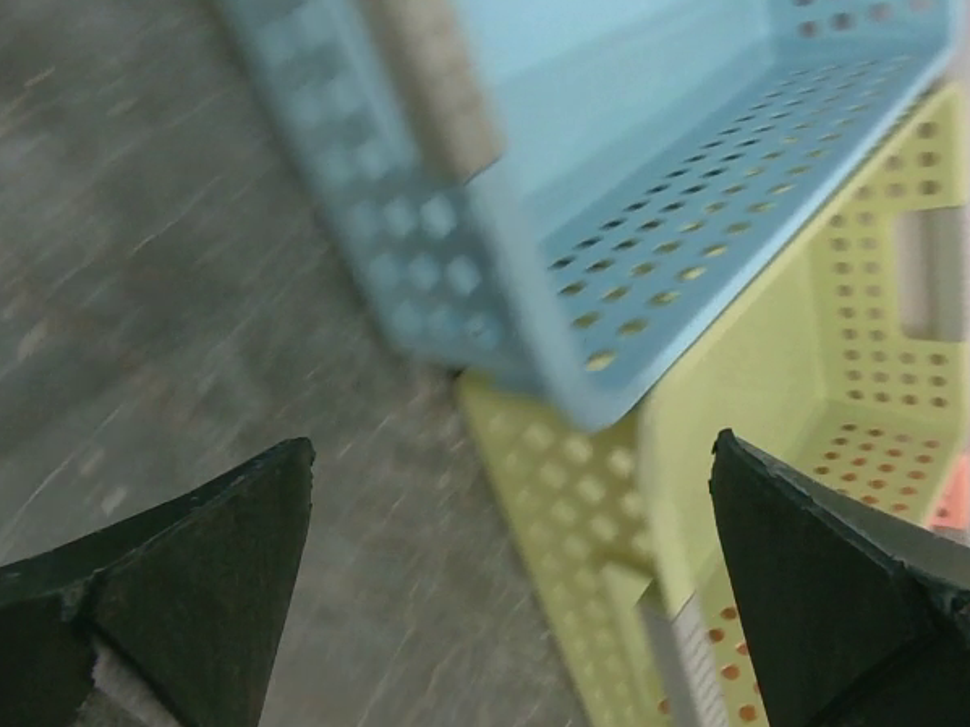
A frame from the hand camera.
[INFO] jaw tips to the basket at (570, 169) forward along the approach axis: 5 in
